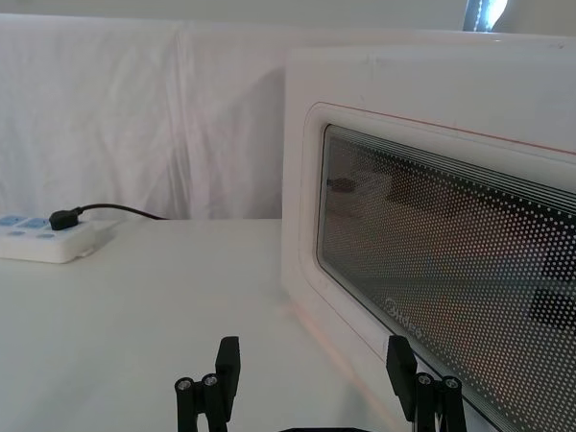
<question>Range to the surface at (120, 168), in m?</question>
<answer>0.65 m</answer>
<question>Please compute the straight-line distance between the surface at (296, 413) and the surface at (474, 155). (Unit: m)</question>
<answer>0.21 m</answer>
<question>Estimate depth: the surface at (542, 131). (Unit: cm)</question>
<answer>15 cm</answer>
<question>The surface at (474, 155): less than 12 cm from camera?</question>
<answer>Nope</answer>
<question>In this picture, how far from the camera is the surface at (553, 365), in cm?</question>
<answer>16 cm</answer>
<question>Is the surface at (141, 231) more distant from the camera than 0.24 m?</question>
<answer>Yep</answer>
